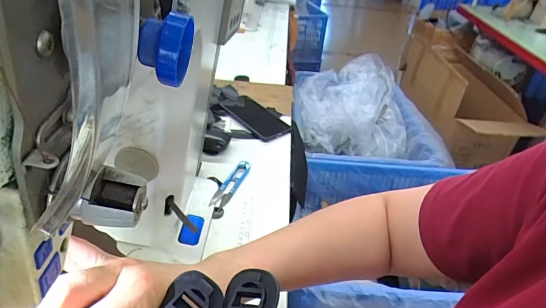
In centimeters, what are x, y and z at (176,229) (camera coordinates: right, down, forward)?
(-13.1, 10.2, 49.8)

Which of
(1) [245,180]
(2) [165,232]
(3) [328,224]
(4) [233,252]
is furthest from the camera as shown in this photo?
(1) [245,180]

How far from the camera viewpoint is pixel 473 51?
77.25 inches

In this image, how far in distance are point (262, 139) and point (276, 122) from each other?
6.8cm

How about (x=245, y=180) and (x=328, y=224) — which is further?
(x=245, y=180)

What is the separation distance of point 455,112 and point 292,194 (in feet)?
4.05

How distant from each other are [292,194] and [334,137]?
771 mm

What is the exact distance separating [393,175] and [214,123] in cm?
56.2

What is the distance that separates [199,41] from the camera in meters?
0.34

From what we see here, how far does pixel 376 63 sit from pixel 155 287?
1759 millimetres

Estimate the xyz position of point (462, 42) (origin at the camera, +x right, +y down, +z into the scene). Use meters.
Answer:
(1.279, -0.753, 2.480)

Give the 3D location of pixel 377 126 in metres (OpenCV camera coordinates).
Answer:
(0.378, -0.100, 1.322)

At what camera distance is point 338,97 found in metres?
1.35

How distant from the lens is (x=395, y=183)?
1062 millimetres

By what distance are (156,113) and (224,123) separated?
0.42 metres

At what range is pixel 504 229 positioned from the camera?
10.73 inches

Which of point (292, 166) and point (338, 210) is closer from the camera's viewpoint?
point (338, 210)

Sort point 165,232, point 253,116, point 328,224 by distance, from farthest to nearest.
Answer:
point 253,116
point 165,232
point 328,224

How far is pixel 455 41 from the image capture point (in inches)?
97.18

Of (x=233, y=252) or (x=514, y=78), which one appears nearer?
(x=233, y=252)

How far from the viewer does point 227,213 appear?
0.56 m

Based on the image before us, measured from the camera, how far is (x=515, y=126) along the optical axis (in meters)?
1.53

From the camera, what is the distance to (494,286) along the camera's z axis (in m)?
0.26
